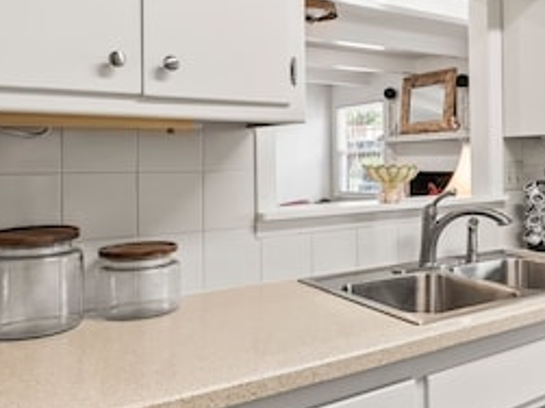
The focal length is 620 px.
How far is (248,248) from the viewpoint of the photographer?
175 cm

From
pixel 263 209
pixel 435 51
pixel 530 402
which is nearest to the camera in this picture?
pixel 530 402

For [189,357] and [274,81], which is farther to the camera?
[274,81]

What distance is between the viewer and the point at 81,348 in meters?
1.29

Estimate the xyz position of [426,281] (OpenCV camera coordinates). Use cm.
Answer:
(48, 24, 185)

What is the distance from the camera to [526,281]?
1.98 meters

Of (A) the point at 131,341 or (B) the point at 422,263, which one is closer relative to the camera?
(A) the point at 131,341

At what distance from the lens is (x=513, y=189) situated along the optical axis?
2.24 meters

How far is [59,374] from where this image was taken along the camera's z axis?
1.15 meters

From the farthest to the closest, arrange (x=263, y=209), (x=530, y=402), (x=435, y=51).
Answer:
(x=435, y=51)
(x=263, y=209)
(x=530, y=402)

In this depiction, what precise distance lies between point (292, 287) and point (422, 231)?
1.63ft

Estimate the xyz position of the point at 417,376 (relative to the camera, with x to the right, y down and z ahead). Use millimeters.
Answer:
(297, 348, 1228)

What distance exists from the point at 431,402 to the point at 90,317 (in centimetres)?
77

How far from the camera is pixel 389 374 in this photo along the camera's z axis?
3.93 feet

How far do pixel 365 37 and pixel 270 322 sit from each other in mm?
2918

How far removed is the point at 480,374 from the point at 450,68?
125 inches

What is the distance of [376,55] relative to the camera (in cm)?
482

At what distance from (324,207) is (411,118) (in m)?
2.74

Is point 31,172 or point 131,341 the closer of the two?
point 131,341

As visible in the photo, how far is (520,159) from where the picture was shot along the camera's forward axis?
7.45 feet

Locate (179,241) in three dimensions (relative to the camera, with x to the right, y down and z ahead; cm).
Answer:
(-21, 9, 167)

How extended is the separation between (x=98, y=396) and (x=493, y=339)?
2.59ft

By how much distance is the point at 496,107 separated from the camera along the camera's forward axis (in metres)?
2.19
